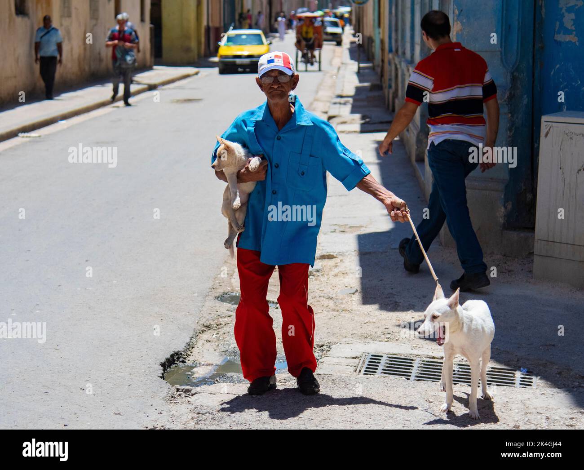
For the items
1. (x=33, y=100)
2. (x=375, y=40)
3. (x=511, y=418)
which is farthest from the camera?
(x=375, y=40)

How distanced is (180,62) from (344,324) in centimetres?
3278

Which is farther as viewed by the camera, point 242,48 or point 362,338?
point 242,48

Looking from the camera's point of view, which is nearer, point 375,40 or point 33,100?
point 33,100

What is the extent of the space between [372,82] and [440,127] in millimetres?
19988

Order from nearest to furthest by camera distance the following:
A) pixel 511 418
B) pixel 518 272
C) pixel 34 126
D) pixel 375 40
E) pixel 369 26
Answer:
pixel 511 418, pixel 518 272, pixel 34 126, pixel 375 40, pixel 369 26

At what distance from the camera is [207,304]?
20.4 ft

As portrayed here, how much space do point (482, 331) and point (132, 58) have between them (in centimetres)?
1713

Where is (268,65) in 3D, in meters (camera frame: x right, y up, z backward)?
(-0.12, 0.85, -4.16)

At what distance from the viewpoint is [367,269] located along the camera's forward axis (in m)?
6.96

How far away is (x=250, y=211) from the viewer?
443cm

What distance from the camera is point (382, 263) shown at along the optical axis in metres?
7.11

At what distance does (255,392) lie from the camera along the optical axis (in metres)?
4.45

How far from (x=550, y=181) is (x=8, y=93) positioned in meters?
15.7

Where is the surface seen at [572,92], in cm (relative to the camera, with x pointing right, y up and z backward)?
(230, 117, -679)

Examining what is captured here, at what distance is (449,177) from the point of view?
20.4 feet

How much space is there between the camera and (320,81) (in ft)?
89.0

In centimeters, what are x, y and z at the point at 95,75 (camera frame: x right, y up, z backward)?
(-636, 516, -2689)

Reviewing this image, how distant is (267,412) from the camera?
4.20 metres

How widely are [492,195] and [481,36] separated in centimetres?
134

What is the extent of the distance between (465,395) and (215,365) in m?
1.57

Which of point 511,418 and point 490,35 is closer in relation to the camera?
point 511,418

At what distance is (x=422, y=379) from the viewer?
15.5ft
